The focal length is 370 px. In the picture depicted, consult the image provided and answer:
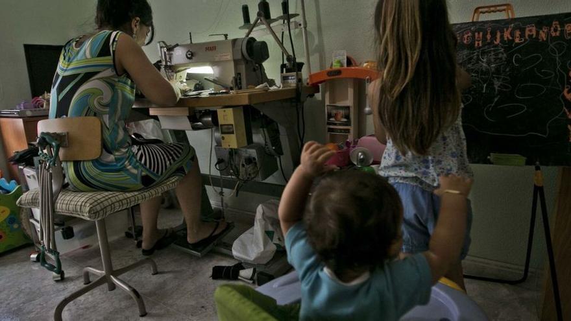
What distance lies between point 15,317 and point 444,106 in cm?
187

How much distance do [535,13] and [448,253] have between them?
121cm

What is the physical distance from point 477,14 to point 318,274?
3.99 feet

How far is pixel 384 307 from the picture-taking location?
1.88ft

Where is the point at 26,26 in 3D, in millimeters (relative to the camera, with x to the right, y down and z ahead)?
(-1918, -994, 2732)

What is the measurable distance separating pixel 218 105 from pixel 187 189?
619mm

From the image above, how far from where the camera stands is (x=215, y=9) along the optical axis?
2264 mm

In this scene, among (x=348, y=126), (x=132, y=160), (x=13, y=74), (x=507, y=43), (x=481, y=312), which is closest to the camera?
(x=481, y=312)

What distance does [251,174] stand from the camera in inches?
77.4

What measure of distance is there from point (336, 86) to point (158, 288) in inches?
50.2

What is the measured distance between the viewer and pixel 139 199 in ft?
4.69

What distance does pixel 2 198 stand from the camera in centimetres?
209

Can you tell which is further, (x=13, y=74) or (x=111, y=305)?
(x=13, y=74)

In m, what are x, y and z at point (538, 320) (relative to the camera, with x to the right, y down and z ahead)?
(0.92, 0.58, 1.35)

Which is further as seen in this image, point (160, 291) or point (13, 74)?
point (13, 74)

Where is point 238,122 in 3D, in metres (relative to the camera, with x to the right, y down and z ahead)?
(-0.19, -0.16, 1.51)

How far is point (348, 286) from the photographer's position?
1.87ft

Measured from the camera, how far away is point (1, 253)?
2.14m

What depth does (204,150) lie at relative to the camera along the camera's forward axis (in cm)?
275

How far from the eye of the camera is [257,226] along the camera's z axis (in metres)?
1.76

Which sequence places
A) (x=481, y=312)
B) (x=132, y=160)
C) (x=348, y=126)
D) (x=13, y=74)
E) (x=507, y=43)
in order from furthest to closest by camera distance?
1. (x=13, y=74)
2. (x=348, y=126)
3. (x=132, y=160)
4. (x=507, y=43)
5. (x=481, y=312)

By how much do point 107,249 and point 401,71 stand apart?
4.58ft

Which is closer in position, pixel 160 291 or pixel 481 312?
pixel 481 312
